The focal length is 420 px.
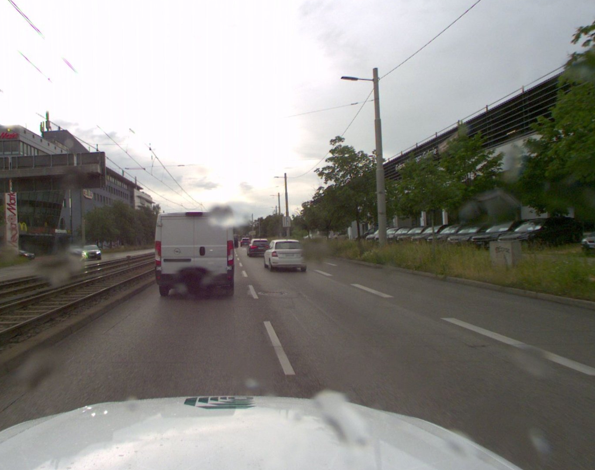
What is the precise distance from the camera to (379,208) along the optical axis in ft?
91.9

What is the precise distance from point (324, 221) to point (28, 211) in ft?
184

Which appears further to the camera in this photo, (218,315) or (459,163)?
(459,163)

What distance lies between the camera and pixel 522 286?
39.2ft

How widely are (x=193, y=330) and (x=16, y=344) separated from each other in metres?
2.77

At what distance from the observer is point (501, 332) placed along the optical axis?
7393mm

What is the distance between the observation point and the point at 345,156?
30208mm

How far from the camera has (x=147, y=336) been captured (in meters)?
6.50

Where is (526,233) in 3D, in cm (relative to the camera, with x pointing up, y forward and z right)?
(10, 2387, 1100)

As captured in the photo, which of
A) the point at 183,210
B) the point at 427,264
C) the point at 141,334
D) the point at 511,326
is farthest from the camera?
the point at 427,264

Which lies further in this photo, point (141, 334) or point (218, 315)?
point (218, 315)

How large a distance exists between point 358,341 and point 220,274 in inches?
167

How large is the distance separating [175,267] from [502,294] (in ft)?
26.9

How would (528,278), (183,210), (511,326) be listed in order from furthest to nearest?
1. (528,278)
2. (183,210)
3. (511,326)

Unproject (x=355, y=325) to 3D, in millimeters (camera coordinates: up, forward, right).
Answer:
(-1546, 7618, 916)

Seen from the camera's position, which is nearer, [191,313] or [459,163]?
[191,313]

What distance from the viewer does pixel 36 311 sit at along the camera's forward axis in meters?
8.55

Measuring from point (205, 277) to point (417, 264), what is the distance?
10740mm

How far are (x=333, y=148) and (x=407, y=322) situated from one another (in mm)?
23867

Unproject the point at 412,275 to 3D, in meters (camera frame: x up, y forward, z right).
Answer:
(-1.51, 17.20, 4.10)

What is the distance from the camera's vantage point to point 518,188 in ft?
89.5

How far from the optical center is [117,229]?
7063 centimetres

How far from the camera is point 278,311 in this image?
8.97 meters
